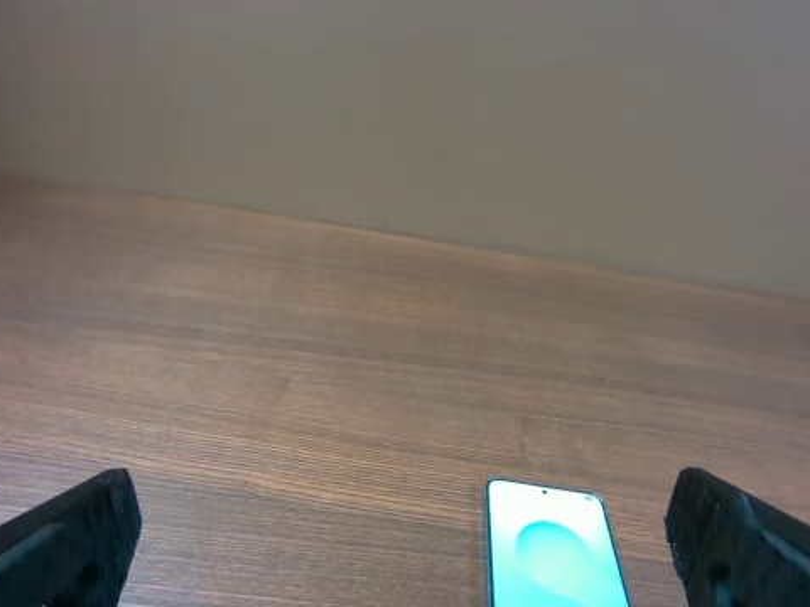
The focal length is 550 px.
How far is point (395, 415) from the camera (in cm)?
36.6
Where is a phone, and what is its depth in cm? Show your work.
Position in the image: (554, 564)
Edges: (488, 542), (613, 542)
Span in the image = 613 - 488 = 125 px
Physical span ~ 6.9 cm
Depth = focal length * physical span / span in the image = 550 * 6.9 / 125 = 30.4 cm
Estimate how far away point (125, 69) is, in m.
0.55
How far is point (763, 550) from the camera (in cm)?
7.1
